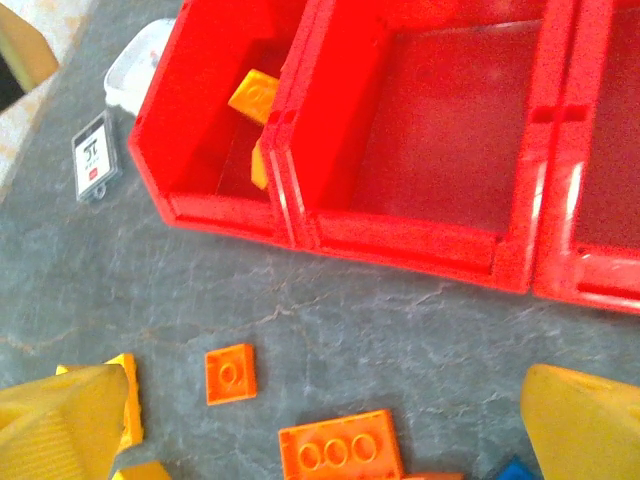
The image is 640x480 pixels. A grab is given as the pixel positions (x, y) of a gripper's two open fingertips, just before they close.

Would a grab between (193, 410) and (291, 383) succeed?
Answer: Yes

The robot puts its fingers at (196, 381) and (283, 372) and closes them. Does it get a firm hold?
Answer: Yes

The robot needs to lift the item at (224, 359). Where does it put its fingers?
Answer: [[205, 381], [271, 366]]

